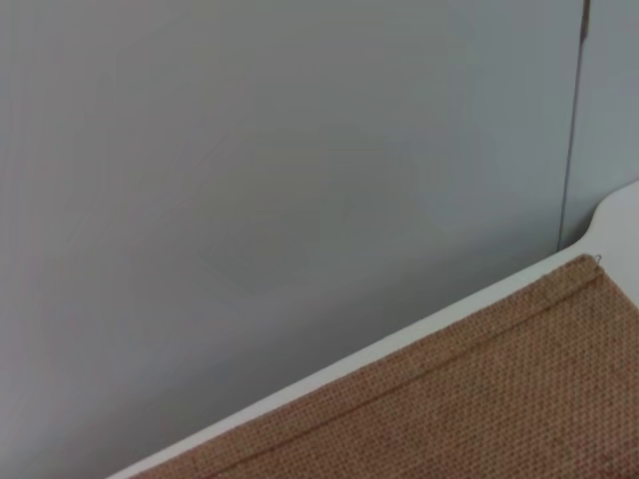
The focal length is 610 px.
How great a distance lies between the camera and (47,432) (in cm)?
32.1

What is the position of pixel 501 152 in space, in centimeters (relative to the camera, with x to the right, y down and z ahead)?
(10.6, -5.1, 34.3)

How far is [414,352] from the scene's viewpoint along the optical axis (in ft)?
0.856

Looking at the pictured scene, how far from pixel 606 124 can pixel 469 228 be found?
0.105 metres

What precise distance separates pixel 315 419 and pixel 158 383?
4.36 inches

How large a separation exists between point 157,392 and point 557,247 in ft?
0.856

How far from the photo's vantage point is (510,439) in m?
0.238

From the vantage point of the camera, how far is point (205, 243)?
29.6 centimetres

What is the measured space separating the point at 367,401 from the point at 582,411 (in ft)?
0.274

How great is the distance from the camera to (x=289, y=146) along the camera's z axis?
29.1 cm

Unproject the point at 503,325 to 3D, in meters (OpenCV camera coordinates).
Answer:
(0.083, 0.036, 0.265)

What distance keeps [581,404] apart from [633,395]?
0.81 inches

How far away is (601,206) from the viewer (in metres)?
0.378

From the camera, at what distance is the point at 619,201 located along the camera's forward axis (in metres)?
0.378

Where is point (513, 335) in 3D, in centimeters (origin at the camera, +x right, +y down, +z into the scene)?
(8.6, 4.0, 26.3)

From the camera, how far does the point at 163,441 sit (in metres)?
0.349

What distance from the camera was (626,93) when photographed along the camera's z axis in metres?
0.364

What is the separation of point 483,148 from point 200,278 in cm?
17.0

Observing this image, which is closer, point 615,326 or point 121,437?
point 615,326

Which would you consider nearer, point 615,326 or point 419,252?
point 615,326
